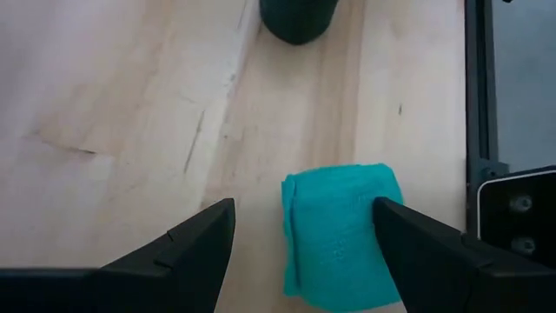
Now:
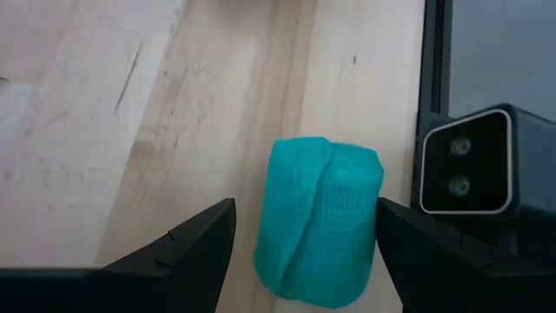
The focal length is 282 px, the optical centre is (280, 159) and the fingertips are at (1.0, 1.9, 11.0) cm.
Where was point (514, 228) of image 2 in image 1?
out of view
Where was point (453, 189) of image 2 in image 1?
[516, 247]
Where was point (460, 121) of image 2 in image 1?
[517, 176]
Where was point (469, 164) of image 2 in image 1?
[533, 224]
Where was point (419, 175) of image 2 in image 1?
[474, 222]
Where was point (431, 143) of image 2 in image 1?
[485, 195]
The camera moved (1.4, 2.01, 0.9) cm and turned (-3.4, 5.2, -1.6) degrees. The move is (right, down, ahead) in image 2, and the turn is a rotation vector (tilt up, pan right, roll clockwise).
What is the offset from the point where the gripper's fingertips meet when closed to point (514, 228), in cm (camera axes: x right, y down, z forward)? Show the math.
In image 1: out of view, so can't triangulate
Estimated depth ~ 10.4 cm
Right of the camera ~ 8.8 cm
Down from the camera ~ 2.6 cm
From the fingertips = (right, down, depth) - fingertips = (8.8, 2.6, 10.4) - (1.0, 1.9, 11.0) = (7.8, 0.7, -0.6) cm
Between the fingers? no
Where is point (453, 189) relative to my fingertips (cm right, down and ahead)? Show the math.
In image 1: (516, 247)
Lens distortion: small
With the camera's turn undone = (516, 247) rotated by (3.4, -5.2, 1.6) degrees = (470, 229)
Shift in y = 229 - 189 = 40 px
Pixels from centre = 229 - 159 = 70 px
Depth = (focal length * move down - pixels from centre * move ahead) / shift = (282 * 2.01 - 70 * 0.9) / 40 = (566.82 - 63) / 40 = 503.82 / 40 = 12.6 cm
Right of the camera = (x - centre x) * depth / focal length = (453 - 280) * 12.6 / 282 = 7.7 cm
Down from the camera = (y - centre y) * depth / focal length = (189 - 159) * 12.6 / 282 = 1.3 cm
From the fingertips = (right, down, depth) - fingertips = (7.7, 1.3, 12.6) - (1.0, 1.9, 11.0) = (6.7, -0.6, 1.6) cm
Between the fingers? no
